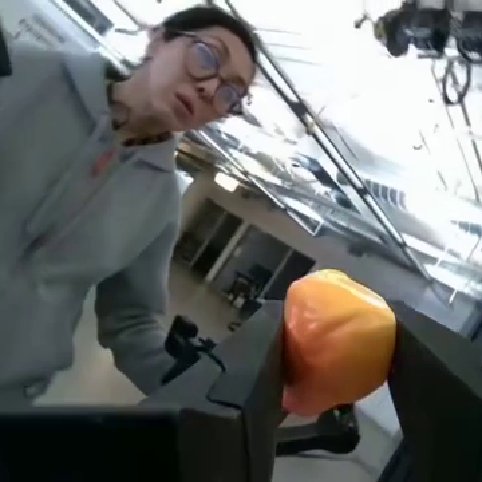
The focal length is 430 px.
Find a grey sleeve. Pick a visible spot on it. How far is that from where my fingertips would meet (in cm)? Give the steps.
Where the fingertips would meet: pixel (329, 317), depth ≈ 10.9 cm
Grey sleeve: pixel (133, 292), depth ≈ 61.1 cm
Ahead = object depth − fingertip depth = 61.1 − 10.9 = 50.2 cm
Right of the fingertips ≈ -22.9 cm
Down from the fingertips ≈ 5.1 cm
Distance = √(ahead² + right² + down²) = √(50.2² + (-22.9)² + 5.1²) = 55.4 cm
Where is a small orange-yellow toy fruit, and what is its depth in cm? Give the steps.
Pixel: (338, 316)
Opposite edges: (338, 404), (340, 272)
Size in pixels = √((340 − 338)² + (404 − 272)²) = 132 px
Physical size ≈ 2.8 cm
Depth = focal length × physical size ÷ size in pixels = 430 × 2.8 ÷ 132 = 9.1 cm
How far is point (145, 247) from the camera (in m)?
0.592
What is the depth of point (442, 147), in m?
3.291
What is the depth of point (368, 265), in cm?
495.7
